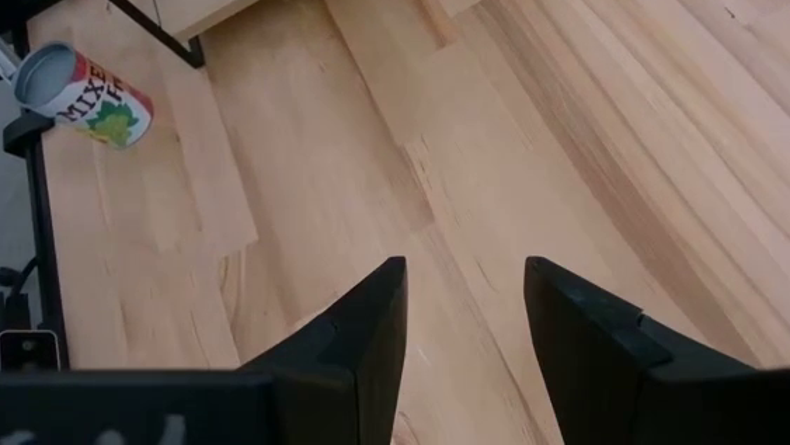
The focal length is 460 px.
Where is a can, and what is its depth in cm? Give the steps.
Pixel: (65, 87)
Endpoints: (69, 125), (98, 66)
Span in the image = sqrt((98 - 69)^2 + (125 - 66)^2) = 66 px
Physical span: about 5.8 cm
Depth = focal length * physical span / span in the image = 460 * 5.8 / 66 = 40.4 cm
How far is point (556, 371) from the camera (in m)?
0.087
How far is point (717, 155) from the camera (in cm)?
32.2
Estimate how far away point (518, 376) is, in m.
0.306
